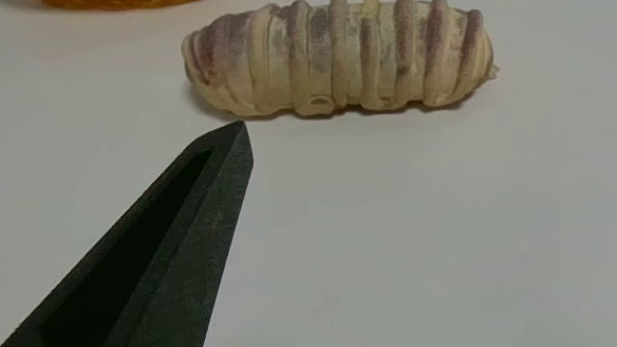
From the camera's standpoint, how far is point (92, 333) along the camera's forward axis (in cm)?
8.7

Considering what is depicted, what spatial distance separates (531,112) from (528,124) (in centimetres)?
1.1

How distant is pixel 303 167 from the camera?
0.317 metres

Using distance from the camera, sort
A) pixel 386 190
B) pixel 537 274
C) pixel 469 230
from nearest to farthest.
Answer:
pixel 537 274 < pixel 469 230 < pixel 386 190

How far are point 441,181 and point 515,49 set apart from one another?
0.126m

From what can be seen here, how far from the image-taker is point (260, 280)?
266 millimetres

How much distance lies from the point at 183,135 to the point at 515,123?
0.161 meters

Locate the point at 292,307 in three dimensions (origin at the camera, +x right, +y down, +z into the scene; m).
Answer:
(-0.005, 0.048, 0.254)

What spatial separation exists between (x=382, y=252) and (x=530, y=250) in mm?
58

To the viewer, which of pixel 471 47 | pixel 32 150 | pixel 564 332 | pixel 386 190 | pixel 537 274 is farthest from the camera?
pixel 32 150

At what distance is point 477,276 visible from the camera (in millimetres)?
250

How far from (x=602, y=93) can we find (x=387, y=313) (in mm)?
176

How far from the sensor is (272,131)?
343 millimetres

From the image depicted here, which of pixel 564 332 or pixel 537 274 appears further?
pixel 537 274

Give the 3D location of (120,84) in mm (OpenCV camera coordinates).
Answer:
(-99, -49, 404)

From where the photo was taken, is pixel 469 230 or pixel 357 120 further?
pixel 357 120

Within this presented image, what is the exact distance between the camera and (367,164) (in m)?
0.312

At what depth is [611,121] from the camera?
311mm

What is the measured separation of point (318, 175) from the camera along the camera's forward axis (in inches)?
12.22

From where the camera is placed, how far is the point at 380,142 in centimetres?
32.4

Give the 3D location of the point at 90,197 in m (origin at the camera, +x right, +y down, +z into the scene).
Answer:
(-0.092, 0.010, 0.324)

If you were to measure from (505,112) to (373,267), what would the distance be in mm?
118

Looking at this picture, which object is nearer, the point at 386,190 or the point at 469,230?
the point at 469,230
